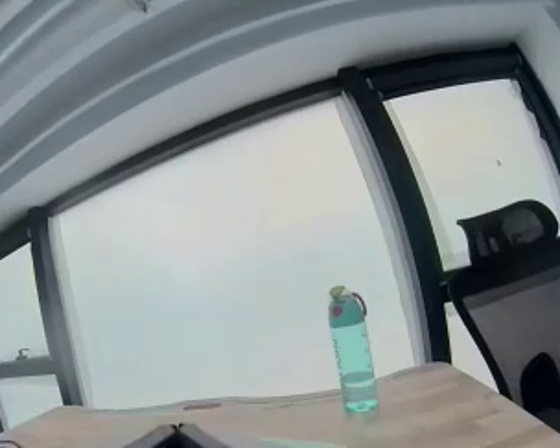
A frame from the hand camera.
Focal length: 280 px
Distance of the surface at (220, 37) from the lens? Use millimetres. around 927 millimetres
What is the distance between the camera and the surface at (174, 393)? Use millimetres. around 999 millimetres
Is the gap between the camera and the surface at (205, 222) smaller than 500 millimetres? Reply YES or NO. NO
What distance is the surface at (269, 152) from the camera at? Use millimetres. around 1188 millimetres
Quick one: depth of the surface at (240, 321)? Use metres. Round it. around 1.05 metres
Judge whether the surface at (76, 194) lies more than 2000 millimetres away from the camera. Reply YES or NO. NO
